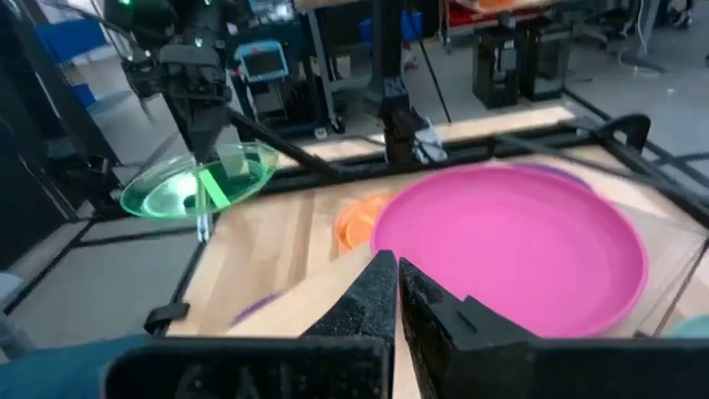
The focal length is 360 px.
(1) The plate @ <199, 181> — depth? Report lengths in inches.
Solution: About 16.5 inches.
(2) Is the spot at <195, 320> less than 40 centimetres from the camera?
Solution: Nope.
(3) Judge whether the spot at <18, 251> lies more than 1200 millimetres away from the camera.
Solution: Yep.
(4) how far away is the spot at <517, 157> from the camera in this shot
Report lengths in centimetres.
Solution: Roughly 65.7 centimetres from the viewpoint.
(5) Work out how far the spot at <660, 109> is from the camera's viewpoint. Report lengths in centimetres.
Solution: Approximately 230.9 centimetres.
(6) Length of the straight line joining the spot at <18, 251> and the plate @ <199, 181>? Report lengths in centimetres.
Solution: Around 248.0 centimetres, point to point.
